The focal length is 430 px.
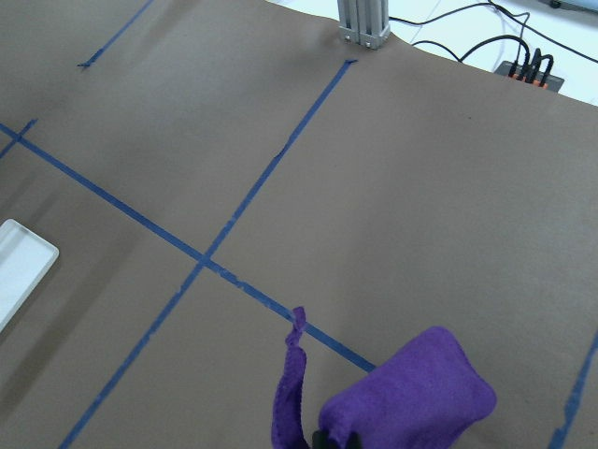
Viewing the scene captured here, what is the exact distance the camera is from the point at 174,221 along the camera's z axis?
1.819 feet

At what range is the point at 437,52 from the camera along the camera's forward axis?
72.5 cm

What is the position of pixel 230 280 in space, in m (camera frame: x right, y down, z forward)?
(-0.081, 0.067, 0.504)

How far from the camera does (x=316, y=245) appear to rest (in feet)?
1.65

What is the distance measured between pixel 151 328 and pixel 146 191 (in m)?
0.19

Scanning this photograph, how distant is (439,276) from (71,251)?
1.508 feet

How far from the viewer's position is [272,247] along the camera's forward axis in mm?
512

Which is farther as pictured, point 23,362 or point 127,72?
point 127,72

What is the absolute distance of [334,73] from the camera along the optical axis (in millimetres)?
611

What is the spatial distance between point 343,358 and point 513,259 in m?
0.21

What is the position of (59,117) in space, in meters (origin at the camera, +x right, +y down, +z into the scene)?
(-0.380, -0.167, 0.680)

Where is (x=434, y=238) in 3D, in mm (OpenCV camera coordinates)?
(149, 18, 479)

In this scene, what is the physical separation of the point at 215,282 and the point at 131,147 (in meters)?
0.26

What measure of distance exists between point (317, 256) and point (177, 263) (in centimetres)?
17.2

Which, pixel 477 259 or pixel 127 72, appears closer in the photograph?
pixel 477 259

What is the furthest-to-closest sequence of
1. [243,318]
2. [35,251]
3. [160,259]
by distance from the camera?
[35,251]
[160,259]
[243,318]

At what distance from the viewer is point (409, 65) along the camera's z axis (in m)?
0.59

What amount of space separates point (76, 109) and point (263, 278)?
43.5cm

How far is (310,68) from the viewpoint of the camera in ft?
2.05

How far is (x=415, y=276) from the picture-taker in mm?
465

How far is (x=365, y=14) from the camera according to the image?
57.0 cm

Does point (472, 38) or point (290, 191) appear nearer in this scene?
point (290, 191)

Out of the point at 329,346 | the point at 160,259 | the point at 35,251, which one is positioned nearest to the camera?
the point at 329,346
